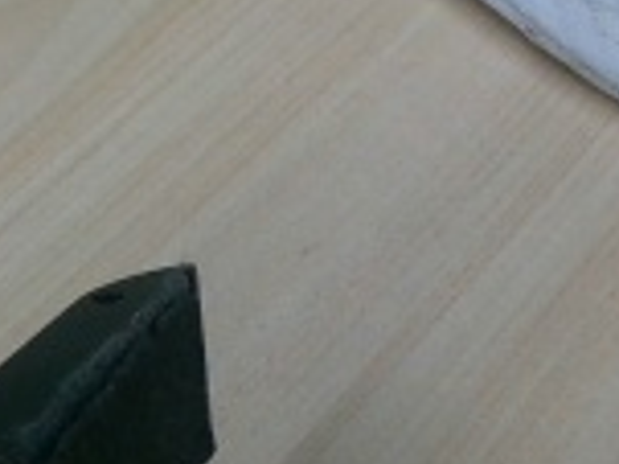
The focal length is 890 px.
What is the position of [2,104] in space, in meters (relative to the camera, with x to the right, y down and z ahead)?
(-0.048, -0.020, 0.155)

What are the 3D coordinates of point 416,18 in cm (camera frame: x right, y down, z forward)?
(1.9, -3.8, 16.0)

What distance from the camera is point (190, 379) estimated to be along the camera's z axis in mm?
90

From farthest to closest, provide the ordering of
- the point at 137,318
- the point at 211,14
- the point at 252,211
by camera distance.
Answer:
1. the point at 211,14
2. the point at 252,211
3. the point at 137,318

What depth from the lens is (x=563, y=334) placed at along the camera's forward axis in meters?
0.127

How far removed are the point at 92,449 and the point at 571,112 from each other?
0.104 metres

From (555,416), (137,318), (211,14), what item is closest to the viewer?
(137,318)

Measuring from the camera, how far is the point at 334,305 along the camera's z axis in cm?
13.3

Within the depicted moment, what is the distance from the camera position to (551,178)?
14.1 cm

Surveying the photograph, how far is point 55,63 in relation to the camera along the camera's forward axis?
0.159 metres

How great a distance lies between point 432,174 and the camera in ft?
0.469

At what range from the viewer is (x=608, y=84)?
0.149 metres

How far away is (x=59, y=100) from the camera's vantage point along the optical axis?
0.155 m

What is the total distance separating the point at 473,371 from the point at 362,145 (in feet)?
0.139

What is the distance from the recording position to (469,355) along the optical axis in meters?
0.127

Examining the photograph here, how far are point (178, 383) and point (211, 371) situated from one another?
0.140 ft

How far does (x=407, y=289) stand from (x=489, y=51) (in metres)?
0.049

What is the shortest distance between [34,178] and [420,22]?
2.70 inches

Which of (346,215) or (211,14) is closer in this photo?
(346,215)

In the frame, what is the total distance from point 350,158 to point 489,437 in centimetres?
5.1

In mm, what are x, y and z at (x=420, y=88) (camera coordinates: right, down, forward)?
(19, -24, 152)

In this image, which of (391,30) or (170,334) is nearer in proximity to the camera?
(170,334)

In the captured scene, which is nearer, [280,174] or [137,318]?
[137,318]
